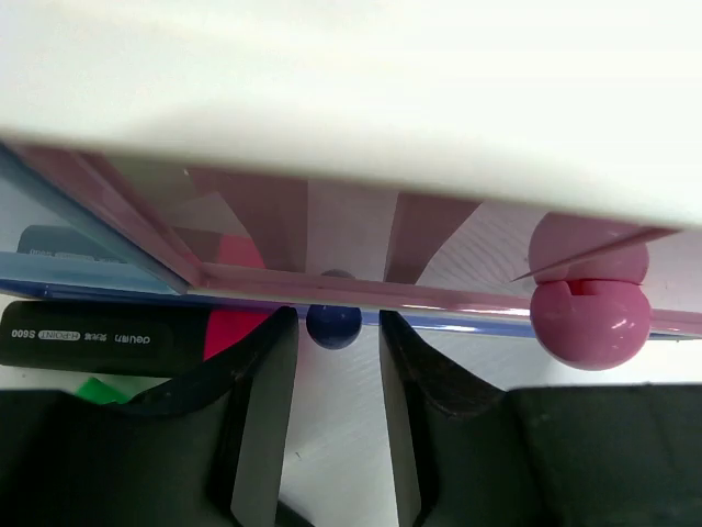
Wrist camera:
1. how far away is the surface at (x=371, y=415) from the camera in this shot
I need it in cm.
Around 18.2 cm.
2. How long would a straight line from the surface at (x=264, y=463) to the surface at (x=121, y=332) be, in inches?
Estimated: 3.7 in.
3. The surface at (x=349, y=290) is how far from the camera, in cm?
About 10.4 cm from the camera.
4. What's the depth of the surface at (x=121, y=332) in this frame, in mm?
About 158 mm.
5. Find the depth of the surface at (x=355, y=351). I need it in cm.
It's about 18.6 cm away.
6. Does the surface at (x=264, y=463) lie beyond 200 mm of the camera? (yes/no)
no
